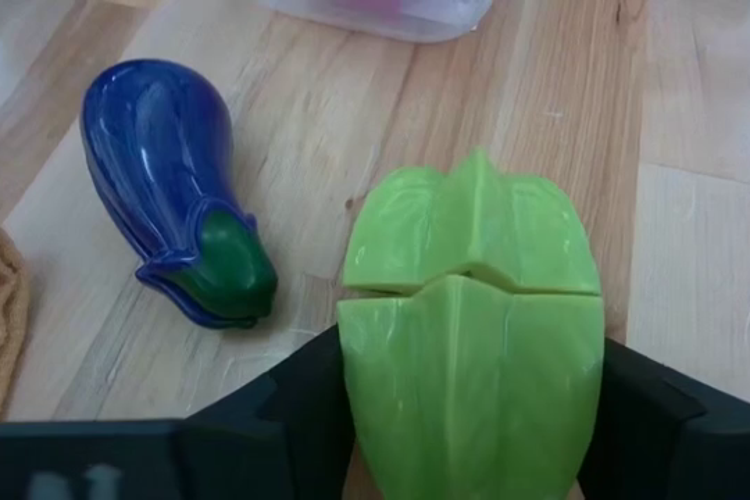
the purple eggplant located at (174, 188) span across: 2.8 cm.
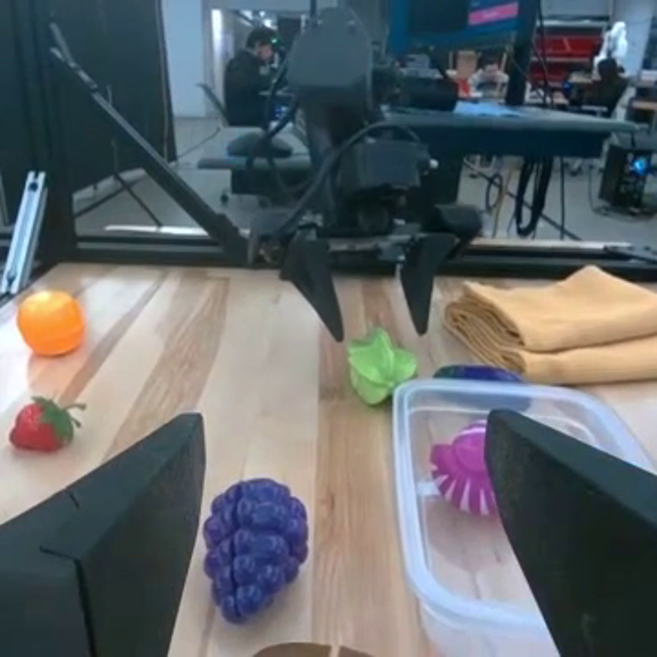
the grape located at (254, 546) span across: 4.5 cm.
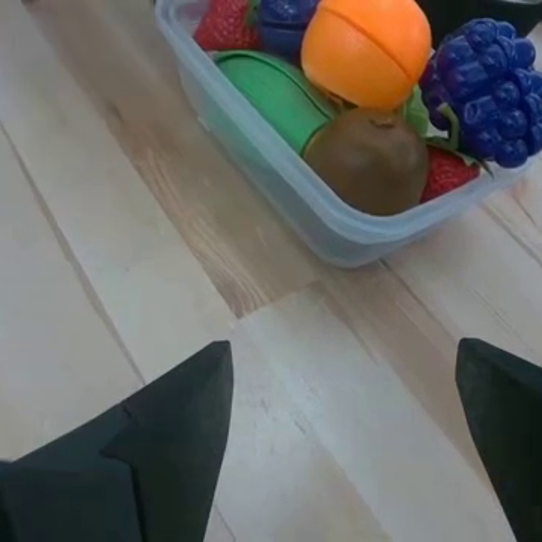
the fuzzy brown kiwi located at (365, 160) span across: 4.8 cm.
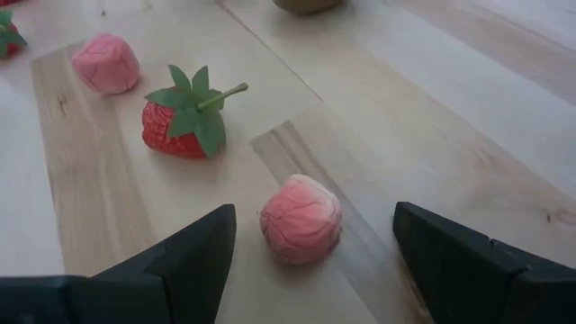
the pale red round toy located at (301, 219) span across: 2.7 cm.
